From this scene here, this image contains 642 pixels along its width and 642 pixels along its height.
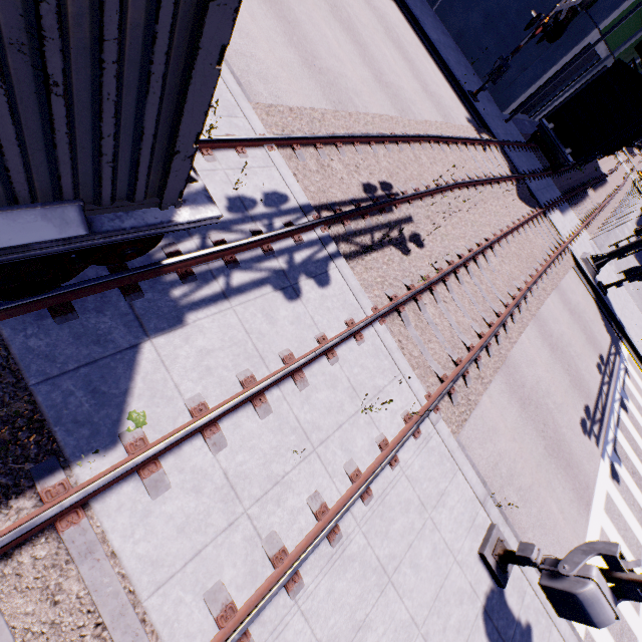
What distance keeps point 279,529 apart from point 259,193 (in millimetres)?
5603

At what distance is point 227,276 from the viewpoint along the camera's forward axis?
16.9 ft

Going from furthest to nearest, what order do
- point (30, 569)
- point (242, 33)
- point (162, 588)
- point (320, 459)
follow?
1. point (242, 33)
2. point (320, 459)
3. point (162, 588)
4. point (30, 569)

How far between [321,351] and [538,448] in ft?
23.5

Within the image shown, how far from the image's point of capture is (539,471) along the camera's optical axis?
26.7 ft

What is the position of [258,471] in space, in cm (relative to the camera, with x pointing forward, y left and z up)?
(427, 83, -201)

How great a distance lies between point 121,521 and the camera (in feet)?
11.0

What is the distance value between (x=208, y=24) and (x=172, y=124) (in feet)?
2.67

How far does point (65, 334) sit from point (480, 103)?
2217cm

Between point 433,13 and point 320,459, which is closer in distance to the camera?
point 320,459

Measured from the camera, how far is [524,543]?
218 inches

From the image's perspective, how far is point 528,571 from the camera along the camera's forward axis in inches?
244

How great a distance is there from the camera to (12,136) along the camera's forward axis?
1986mm

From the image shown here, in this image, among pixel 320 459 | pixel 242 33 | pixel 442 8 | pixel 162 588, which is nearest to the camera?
pixel 162 588

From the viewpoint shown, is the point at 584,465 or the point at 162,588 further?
the point at 584,465

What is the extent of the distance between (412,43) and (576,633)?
889 inches

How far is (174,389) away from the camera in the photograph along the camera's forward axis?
162 inches

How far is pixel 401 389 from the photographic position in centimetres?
627

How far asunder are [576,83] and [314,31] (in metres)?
22.9

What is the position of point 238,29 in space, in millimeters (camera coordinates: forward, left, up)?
(8398, 2165, 7624)

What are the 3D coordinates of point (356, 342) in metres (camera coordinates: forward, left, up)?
(6.09, -0.68, -0.41)

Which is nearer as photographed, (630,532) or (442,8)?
(630,532)

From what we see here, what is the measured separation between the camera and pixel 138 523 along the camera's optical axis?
343cm
